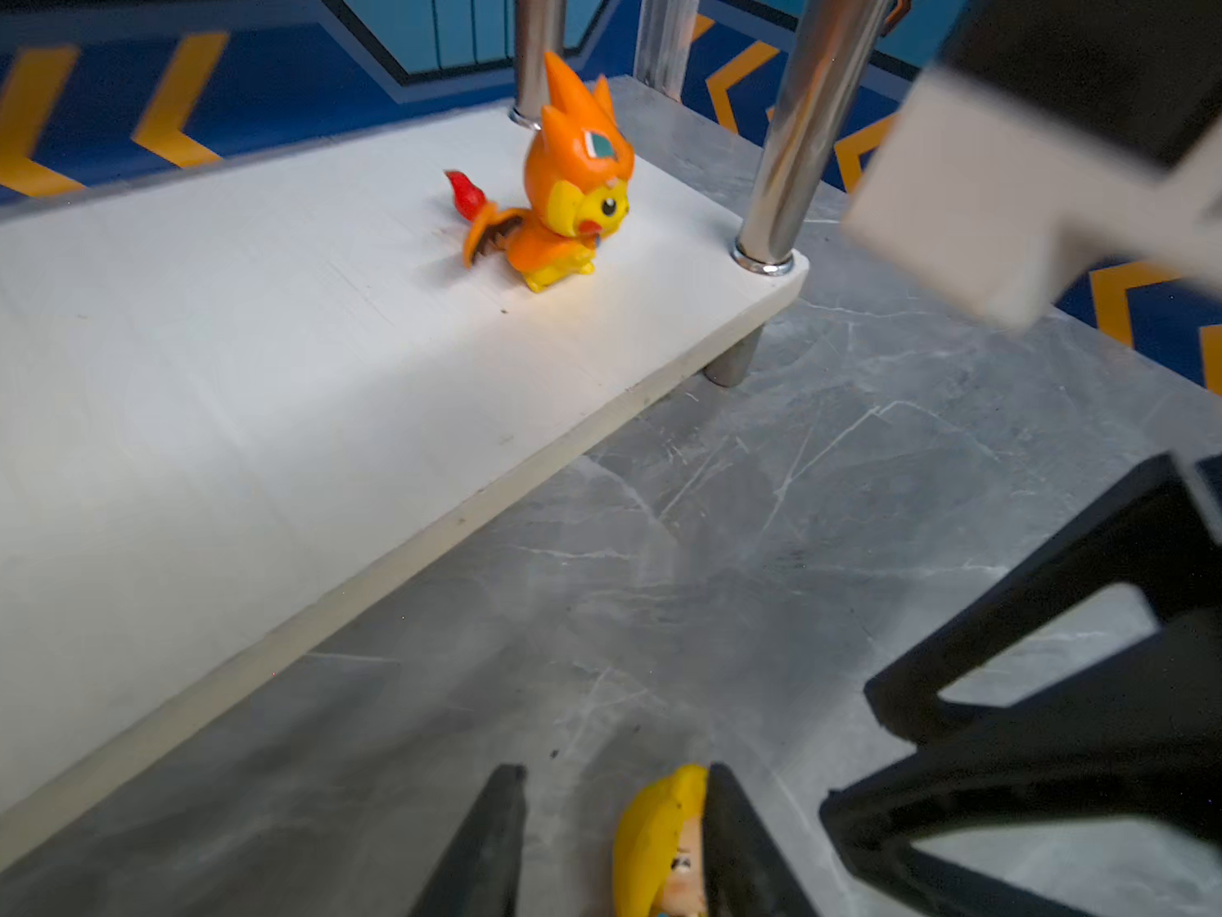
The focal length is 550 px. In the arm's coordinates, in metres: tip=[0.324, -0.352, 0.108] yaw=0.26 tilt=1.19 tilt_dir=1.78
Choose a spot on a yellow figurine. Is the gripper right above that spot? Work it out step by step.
Yellow figurine: pixel (660, 898)
Spot straight below the gripper: (563, 883)
Gap right in the image ≈ 0.021 m
Gap up in the image ≈ -0.008 m
Image right, in the arm's axes = (cos(yaw), sin(yaw)) = (cos(0.26), sin(0.26)) = (0.966, 0.257)
Image up, in the arm's axes = (-sin(yaw), cos(yaw)) = (-0.257, 0.966)
Move = gap right × image right + gap up × image up = 0.021 × (0.966, 0.257) + (-0.008) × (-0.257, 0.966) = (0.022, -0.002) m
New position = tip + move = (0.324, -0.352) + (0.022, -0.002) = (0.346, -0.354) m
Distance to move = √(0.022² + (-0.002)²) = 0.022 m
Lined up (within 0.02 m)? 0.022 ≥ 0.02, so no
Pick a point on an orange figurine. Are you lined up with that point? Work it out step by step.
Orange figurine: pixel (579, 165)
Spot straight below the gripper: (563, 883)
Gap right in the image ≈ -0.013 m (measured in the arm's xy plane; from this camera angle, the point appears right of the landing spot)
Gap up in the image ≈ 0.162 m
Image right, in the arm's axes = (cos(yaw), sin(yaw)) = (cos(0.26), sin(0.26)) = (0.966, 0.257)
Image up, in the arm's axes = (-sin(yaw), cos(yaw)) = (-0.257, 0.966)
Move = gap right × image right + gap up × image up = -0.013 × (0.966, 0.257) + 0.162 × (-0.257, 0.966) = (-0.054, 0.153) m
New position = tip + move = (0.324, -0.352) + (-0.054, 0.153) = (0.270, -0.199) m
Distance to move = √((-0.054)² + 0.153²) = 0.162 m
Lined up (within 0.02 m)? 0.162 ≥ 0.02, so no
